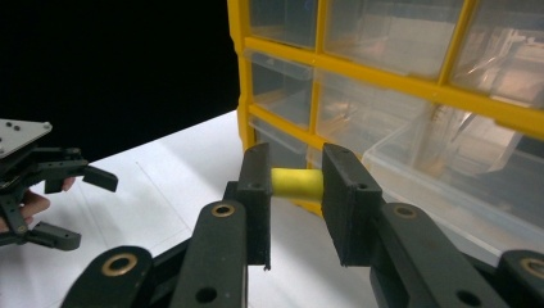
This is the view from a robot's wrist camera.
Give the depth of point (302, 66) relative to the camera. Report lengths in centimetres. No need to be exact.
Approximately 30 cm

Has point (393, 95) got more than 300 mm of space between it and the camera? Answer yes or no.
No

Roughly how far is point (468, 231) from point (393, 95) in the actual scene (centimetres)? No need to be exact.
Approximately 13 cm

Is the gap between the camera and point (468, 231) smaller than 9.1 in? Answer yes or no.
Yes

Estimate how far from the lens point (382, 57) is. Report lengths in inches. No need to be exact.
Approximately 9 in

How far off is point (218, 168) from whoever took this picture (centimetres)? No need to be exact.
Approximately 48 cm

